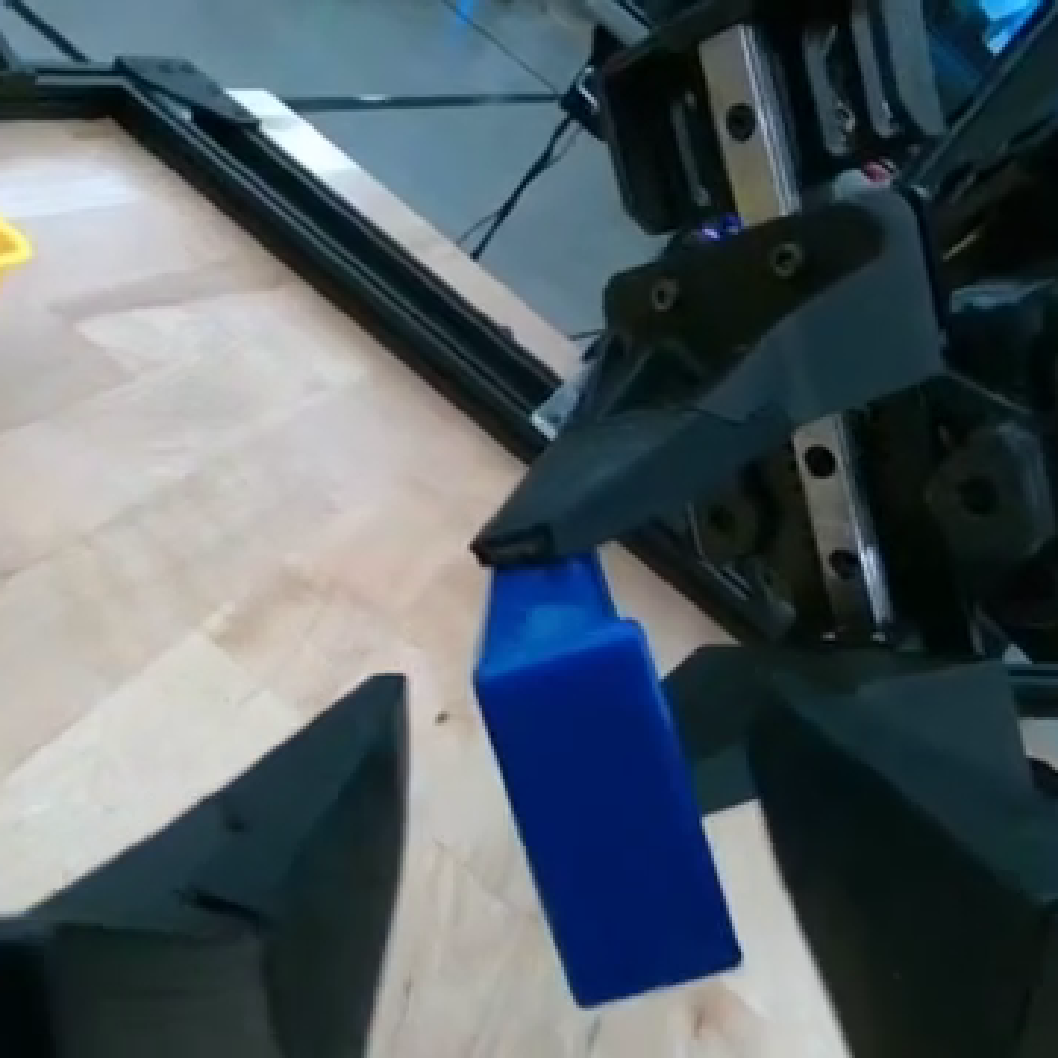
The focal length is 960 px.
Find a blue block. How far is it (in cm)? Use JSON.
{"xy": [574, 706], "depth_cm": 8.4}
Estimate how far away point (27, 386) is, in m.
0.333
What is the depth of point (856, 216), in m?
0.141
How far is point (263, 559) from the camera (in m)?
0.340
